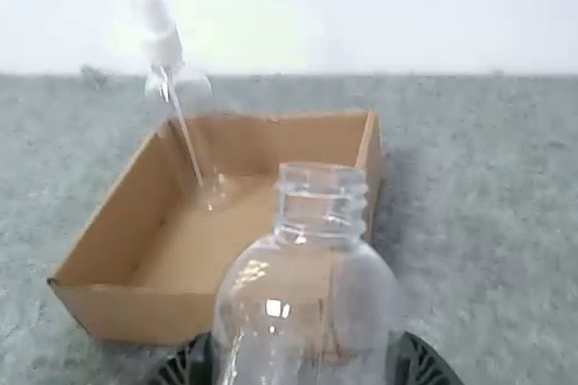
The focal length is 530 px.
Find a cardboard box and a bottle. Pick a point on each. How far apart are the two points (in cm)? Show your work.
Cardboard box: pixel (150, 277), depth: about 33.7 cm
Bottle: pixel (179, 85), depth: about 32.3 cm
Gap across the image: about 12.0 cm
Depth gap = 33.7 - 32.3 = 1.4 cm
Straight-line distance = sqrt(gap across the image^2 + depth gap^2) = sqrt(12.0^2 + 1.4^2) = 12.1 cm
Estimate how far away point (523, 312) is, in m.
0.276
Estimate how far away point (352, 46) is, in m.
0.468
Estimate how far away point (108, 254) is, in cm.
31.7
